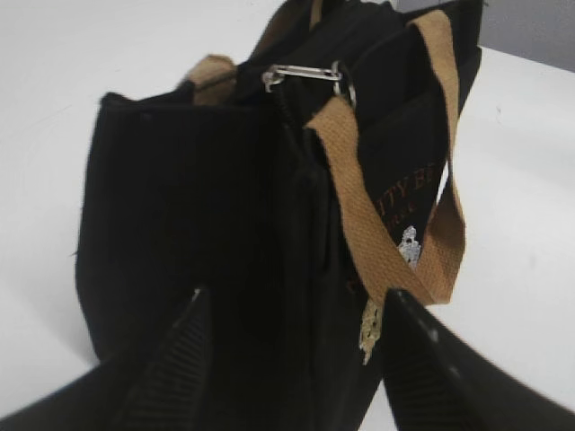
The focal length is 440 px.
How far is the surface at (97, 83) from me, looking through this camera?
A: 18.4 inches B: 26.8 inches C: 12.6 inches
Answer: A: 18.4 inches
Give me the range from the camera to the surface at (548, 293).
A: 5.9 inches B: 59.6 inches C: 12.8 inches D: 27.6 inches
Answer: C: 12.8 inches
Pick the nearer of the surface at (66, 101) and the surface at (11, 166).
A: the surface at (66, 101) B: the surface at (11, 166)
Answer: B: the surface at (11, 166)
Now determine: the surface at (412, 394) or the surface at (415, 199), which is farther from the camera?
A: the surface at (415, 199) B: the surface at (412, 394)
Answer: A: the surface at (415, 199)
